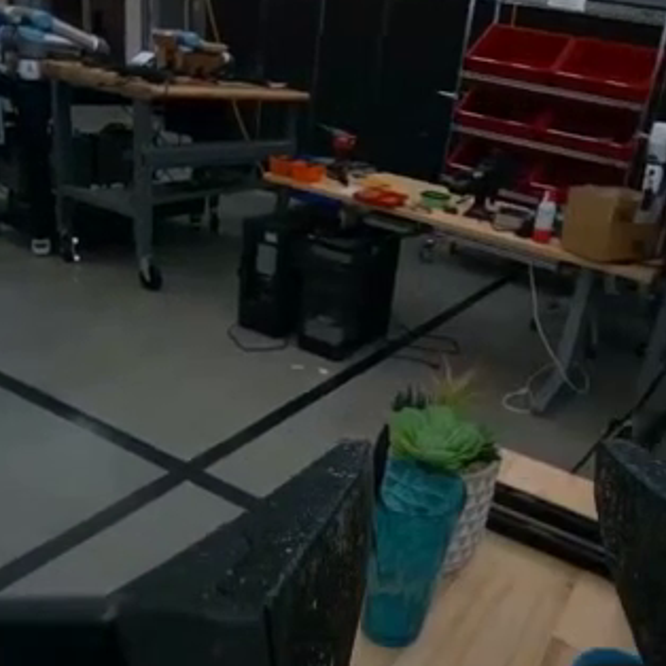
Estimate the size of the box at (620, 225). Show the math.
Physical span ≈ 36.5 cm
Endpoints: (565, 218), (656, 231)
Span in the image = √((656 − 565)² + (231 − 218)²) = 92 px
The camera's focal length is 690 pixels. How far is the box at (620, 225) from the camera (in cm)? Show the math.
Depth = focal length × physical span / span in the image = 690 × 36.5 / 92 = 273.8 cm
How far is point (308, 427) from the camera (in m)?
2.611
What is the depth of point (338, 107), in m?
4.838
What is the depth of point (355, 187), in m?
3.252
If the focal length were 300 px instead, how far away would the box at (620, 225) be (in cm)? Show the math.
Depth = focal length × physical span / span in the image = 300 × 36.5 / 92 = 119.0 cm
